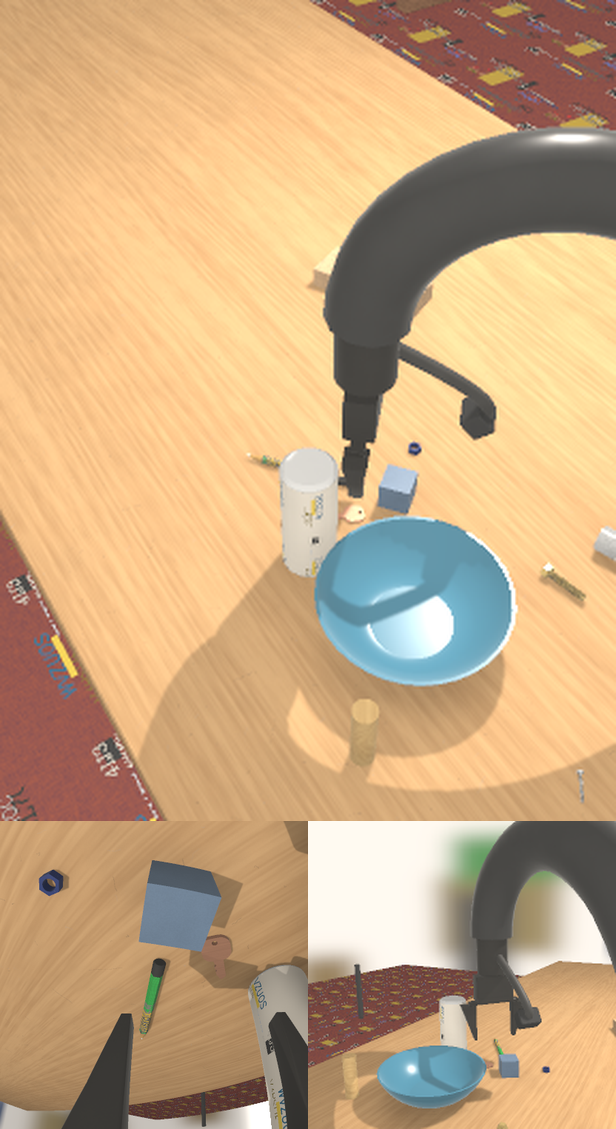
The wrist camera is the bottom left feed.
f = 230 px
Compute the lateral displacement of the pencil from the center of the fingertips.

left by 0.029 metres

What's the forward offset of the block seen at (x=178, y=906) from the fingertips along the tool axis?

about 0.029 metres

Tell me the sideways distance I'd have to cover to line up with the nut.

left by 0.088 metres

Say whether the key is less than 0.1 metres from the pincer tips. Reply YES or NO.

YES

